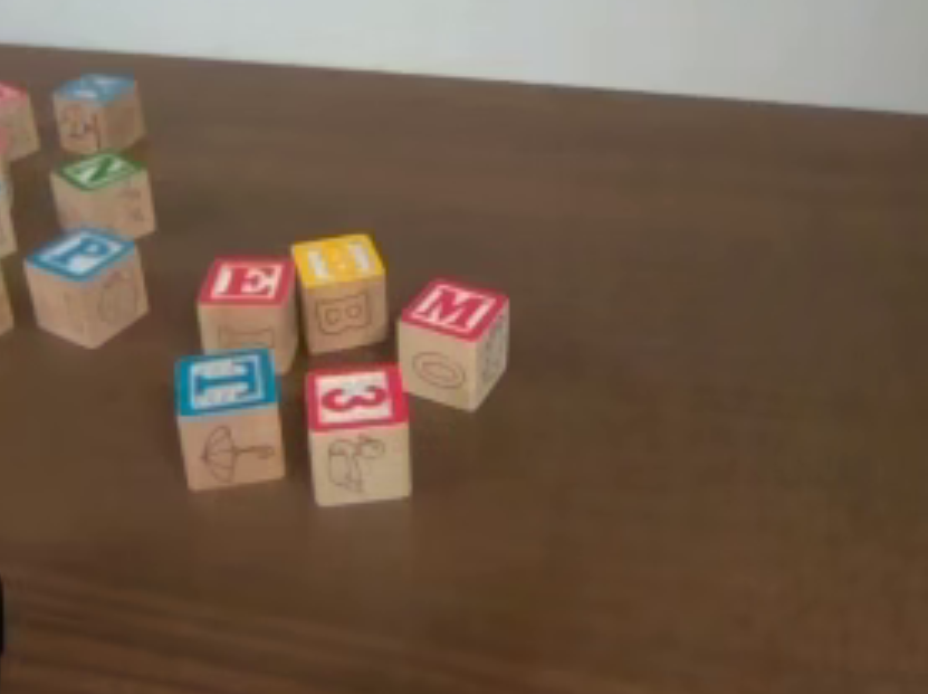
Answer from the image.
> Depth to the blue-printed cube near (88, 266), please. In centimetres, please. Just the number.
40.2
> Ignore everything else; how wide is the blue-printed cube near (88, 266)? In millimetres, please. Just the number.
40
